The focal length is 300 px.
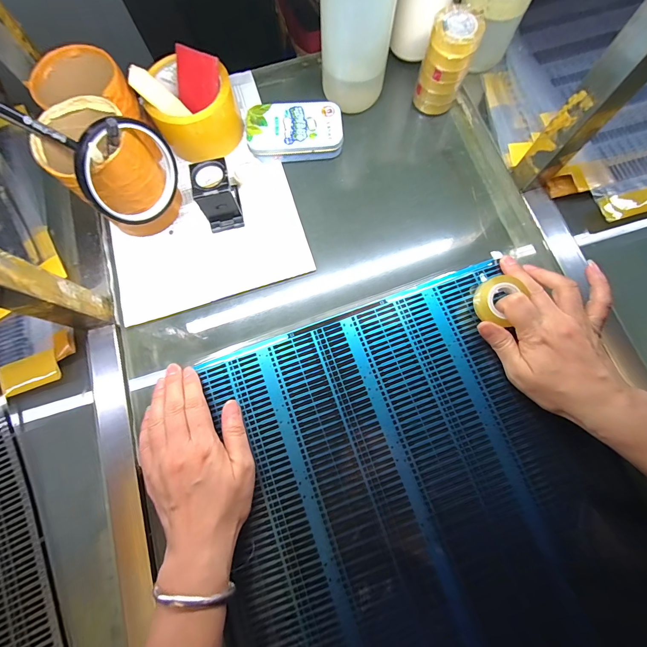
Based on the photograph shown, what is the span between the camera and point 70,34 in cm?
46.1

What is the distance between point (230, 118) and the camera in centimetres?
35.0

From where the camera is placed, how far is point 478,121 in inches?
14.84

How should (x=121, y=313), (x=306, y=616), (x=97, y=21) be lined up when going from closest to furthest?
1. (x=306, y=616)
2. (x=121, y=313)
3. (x=97, y=21)

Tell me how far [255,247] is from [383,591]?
34.9 cm

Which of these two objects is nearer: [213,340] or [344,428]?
[344,428]

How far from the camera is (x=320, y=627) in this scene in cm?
25.8

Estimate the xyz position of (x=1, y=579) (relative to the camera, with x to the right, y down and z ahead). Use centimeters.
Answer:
(-28.9, 22.9, 27.3)

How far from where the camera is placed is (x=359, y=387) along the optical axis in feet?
0.98

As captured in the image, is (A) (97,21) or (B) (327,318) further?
(A) (97,21)

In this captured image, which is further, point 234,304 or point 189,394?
point 234,304

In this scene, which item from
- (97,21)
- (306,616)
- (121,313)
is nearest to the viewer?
(306,616)

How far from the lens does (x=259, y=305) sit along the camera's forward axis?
0.33m

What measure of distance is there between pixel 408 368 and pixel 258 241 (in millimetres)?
213

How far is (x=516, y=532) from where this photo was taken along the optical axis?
26.8cm

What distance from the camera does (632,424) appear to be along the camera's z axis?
23.4cm

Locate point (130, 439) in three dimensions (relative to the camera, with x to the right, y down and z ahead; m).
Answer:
(-0.186, 0.112, 0.294)

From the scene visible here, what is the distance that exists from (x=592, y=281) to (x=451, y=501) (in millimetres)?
238

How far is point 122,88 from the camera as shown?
0.30m

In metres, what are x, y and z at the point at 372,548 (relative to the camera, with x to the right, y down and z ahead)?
(0.043, 0.199, 0.269)

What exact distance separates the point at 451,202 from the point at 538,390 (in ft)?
0.72

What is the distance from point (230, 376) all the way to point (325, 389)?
0.314 ft

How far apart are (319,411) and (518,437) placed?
7.44 inches
